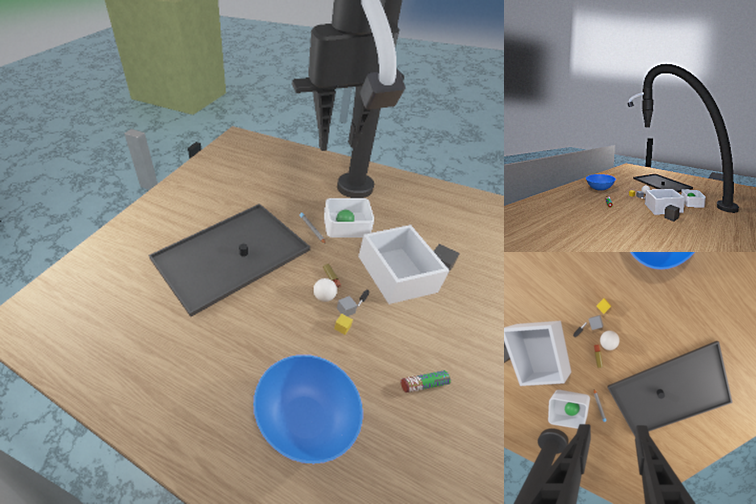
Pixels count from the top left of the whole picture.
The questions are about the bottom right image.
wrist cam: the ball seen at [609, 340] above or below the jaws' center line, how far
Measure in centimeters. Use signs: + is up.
+1.4
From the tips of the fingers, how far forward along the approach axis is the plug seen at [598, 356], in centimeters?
31.6
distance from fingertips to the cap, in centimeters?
35.2
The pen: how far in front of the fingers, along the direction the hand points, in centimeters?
32.8
